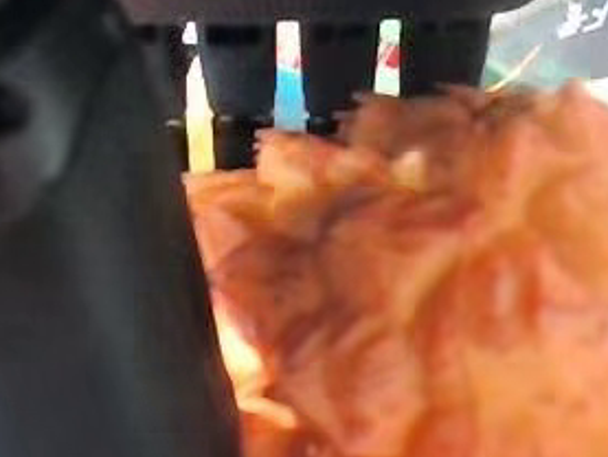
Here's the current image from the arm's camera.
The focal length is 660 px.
Tell me the distance from the viewpoint to the point at x=591, y=291. A rough figure will do.
3 inches

What's the camera depth reading for the point at x=400, y=409? A rough figure will do.
3 inches

Tell me by how much the point at x=266, y=108 is farther from the camera than the point at x=413, y=38. A rough figure will do.
1 inch

How far into the scene is the point at x=404, y=185, counting from the camera? A rough figure will do.
4 inches

What distance separates the point at x=194, y=302 from the camera? A rough figure will do.
3 inches

what depth is the point at x=473, y=455 at
A rough figure will do.
3 inches

Tell me how far it is between the point at x=400, y=409 and the point at x=413, y=38. A rough figure will do.
2 inches

